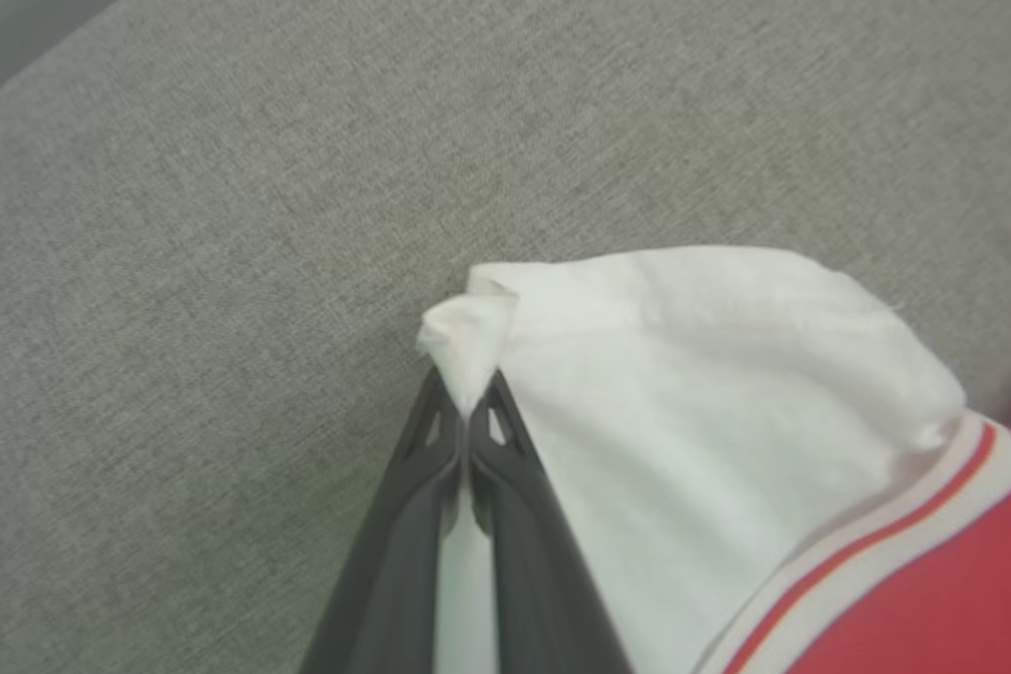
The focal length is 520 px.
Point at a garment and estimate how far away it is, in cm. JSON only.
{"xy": [782, 474], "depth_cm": 11.2}
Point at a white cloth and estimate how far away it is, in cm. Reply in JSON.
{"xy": [739, 401], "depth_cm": 11.2}
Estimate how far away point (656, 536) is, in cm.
11.3
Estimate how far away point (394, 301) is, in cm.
12.0
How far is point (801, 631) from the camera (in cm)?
11.4
